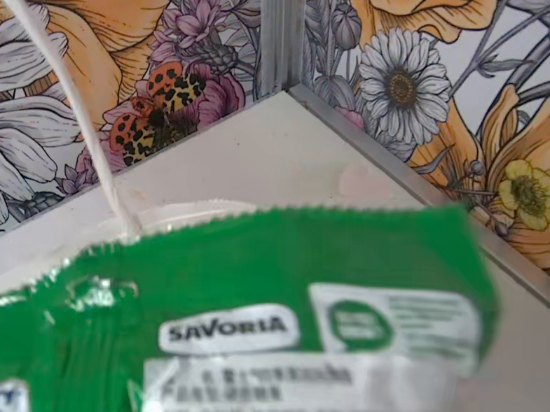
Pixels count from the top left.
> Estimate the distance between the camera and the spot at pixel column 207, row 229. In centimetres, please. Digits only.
7.5
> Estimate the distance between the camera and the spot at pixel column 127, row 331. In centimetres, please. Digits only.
6.4
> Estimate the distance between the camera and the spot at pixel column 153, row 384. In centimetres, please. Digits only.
6.0
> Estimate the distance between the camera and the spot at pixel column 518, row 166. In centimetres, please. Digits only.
51.2
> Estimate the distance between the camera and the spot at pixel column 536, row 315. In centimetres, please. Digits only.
47.6
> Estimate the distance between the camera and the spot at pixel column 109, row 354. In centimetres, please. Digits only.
6.2
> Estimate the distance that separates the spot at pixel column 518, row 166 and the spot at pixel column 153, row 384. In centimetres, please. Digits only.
50.7
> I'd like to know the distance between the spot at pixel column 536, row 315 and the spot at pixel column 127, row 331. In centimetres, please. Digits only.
48.2
